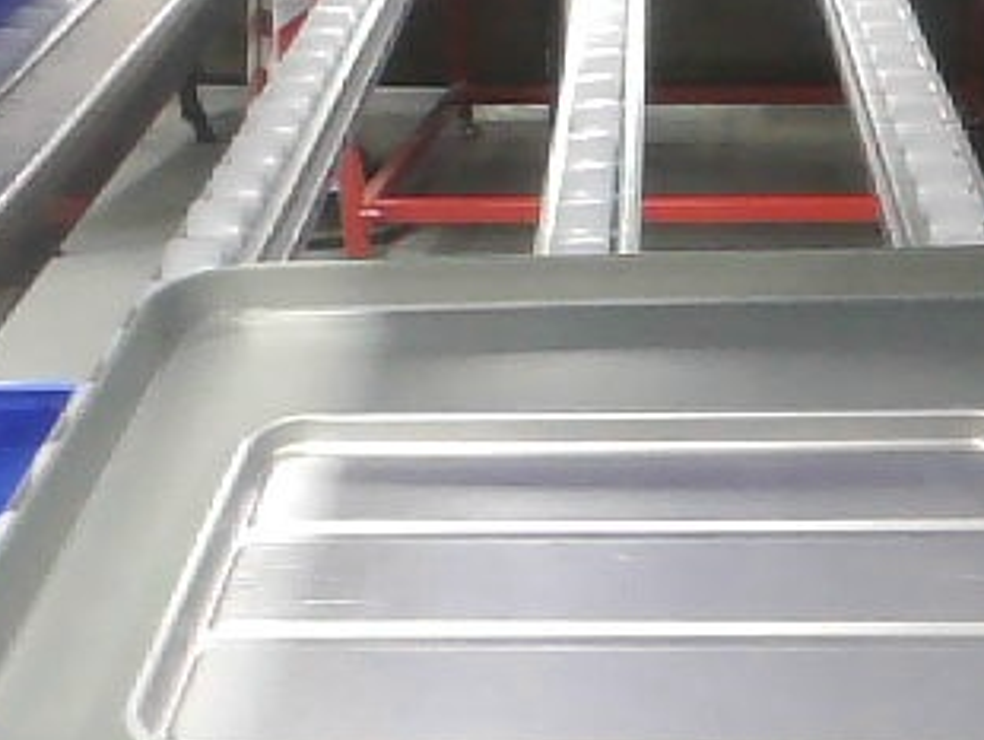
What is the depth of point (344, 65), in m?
0.813
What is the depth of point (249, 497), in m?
0.449
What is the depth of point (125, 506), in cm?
45.6
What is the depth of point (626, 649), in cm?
39.3
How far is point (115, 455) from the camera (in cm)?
47.6
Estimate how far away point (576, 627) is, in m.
0.403
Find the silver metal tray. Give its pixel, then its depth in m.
(407, 519), 0.440 m
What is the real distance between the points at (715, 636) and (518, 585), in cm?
5.5
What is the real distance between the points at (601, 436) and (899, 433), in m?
0.089
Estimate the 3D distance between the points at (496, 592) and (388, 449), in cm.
8.0
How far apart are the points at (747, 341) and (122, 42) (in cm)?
38.8
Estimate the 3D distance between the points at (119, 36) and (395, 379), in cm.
34.1
